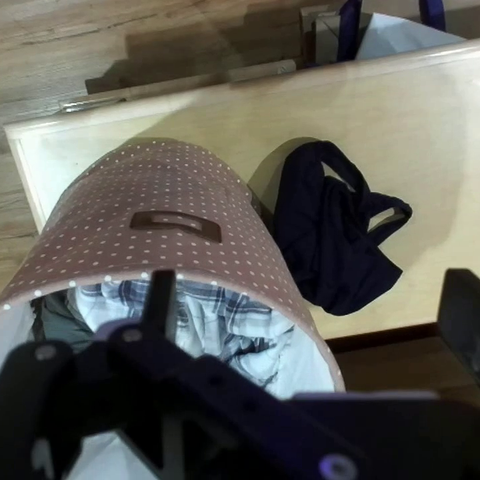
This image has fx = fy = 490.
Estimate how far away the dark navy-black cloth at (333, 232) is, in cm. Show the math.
Actual span ~ 25.3 cm
Endpoints: (278, 188), (395, 282)
Apparent span = sqrt((395 - 278)**2 + (282 - 188)**2) = 150 px
Depth = focal length * actual span / apparent span = 490 * 25.3 / 150 = 82.6 cm
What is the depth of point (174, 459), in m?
0.100
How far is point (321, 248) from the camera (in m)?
0.748
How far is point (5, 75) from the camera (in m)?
1.172
